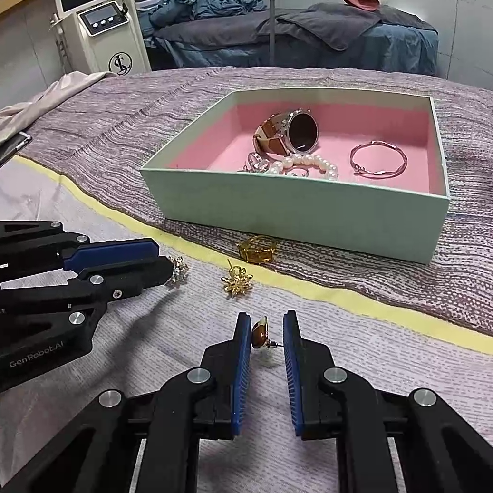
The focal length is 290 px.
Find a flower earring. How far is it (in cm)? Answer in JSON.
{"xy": [237, 280], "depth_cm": 16.8}
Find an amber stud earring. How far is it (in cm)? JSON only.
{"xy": [261, 334], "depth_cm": 12.7}
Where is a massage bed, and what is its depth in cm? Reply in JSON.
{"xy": [293, 34], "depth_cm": 71.9}
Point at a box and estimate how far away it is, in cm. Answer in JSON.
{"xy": [298, 210], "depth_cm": 16.3}
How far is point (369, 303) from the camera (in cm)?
14.4
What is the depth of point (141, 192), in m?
0.258
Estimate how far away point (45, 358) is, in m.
0.080
